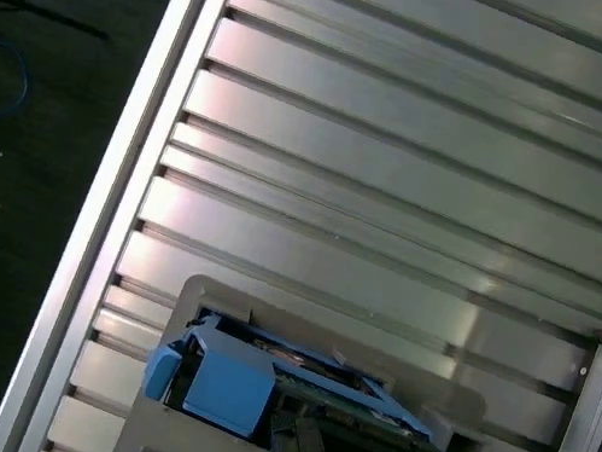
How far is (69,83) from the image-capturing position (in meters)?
1.113

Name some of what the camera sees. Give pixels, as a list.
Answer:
- disk (363, 392)

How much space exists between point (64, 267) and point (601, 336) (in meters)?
0.363

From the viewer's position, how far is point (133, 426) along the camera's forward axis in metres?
0.296

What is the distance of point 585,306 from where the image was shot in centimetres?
34.0

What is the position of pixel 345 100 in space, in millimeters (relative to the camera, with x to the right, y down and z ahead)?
(30, -86, 335)

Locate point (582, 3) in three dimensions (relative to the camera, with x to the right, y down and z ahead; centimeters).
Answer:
(19.8, -15.7, 35.5)

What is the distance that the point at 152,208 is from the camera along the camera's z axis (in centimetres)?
31.7

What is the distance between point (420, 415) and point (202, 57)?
0.281 meters

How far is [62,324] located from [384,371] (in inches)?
8.63

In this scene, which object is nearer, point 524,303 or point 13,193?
point 524,303

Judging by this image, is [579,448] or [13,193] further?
[13,193]

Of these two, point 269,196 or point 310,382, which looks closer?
point 310,382

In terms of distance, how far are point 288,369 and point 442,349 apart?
0.167 meters

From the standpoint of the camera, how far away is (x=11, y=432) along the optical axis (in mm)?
295

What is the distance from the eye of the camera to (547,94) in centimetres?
34.9

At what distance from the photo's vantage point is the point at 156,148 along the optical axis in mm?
319

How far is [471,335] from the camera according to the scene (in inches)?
13.01
